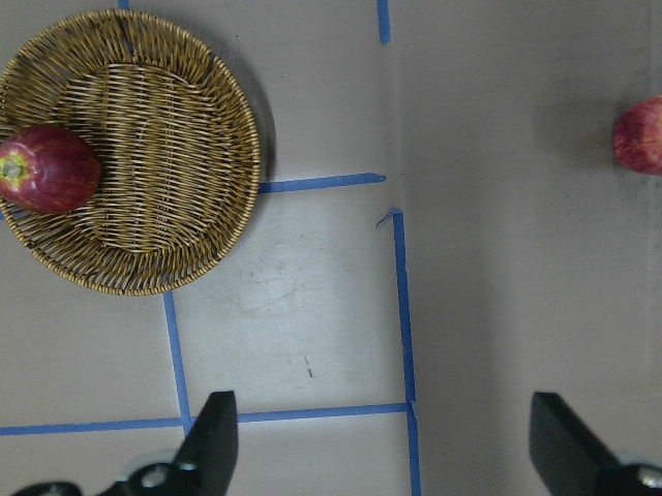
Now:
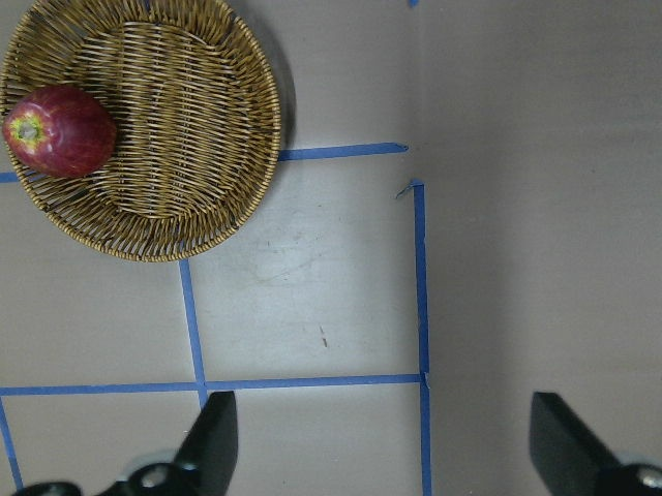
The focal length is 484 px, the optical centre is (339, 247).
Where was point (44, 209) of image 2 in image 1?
[29, 245]
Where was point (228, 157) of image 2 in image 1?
[210, 191]
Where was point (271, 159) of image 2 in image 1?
[251, 192]
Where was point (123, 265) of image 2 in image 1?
[107, 299]
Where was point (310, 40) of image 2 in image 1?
[288, 78]
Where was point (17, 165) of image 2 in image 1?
[2, 203]
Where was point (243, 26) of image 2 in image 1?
[222, 65]
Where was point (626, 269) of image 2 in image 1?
[606, 291]
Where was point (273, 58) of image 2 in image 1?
[253, 95]
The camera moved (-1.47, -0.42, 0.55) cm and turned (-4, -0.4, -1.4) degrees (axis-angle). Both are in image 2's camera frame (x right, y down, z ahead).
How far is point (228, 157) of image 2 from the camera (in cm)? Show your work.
Same point in image 1: (210, 191)
Lens distortion: small
Corrected for the turn = (210, 191) rotated by (4, 0.4, 1.4) degrees = (214, 153)
Shift in x = 214 - 228 = -14 px
Pixels from centre = 214 - 339 = -125 px
Depth = (focal length * move right - pixels from centre * move ahead) / shift = (484 * (-1.47) - (-125) * 0.55) / (-14) = (-711.48 - (-68.75)) / (-14) = -642.73 / (-14) = 45.9 cm
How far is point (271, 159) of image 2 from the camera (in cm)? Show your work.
Same point in image 1: (251, 192)
Lens distortion: small
Corrected for the turn = (251, 192) rotated by (4, 0.4, 1.4) degrees = (255, 155)
Shift in x = 255 - 271 = -16 px
Pixels from centre = 255 - 339 = -84 px
Depth = (focal length * move right - pixels from centre * move ahead) / shift = (484 * (-1.47) - (-84) * 0.55) / (-16) = (-711.48 - (-46.2)) / (-16) = -665.28 / (-16) = 41.6 cm
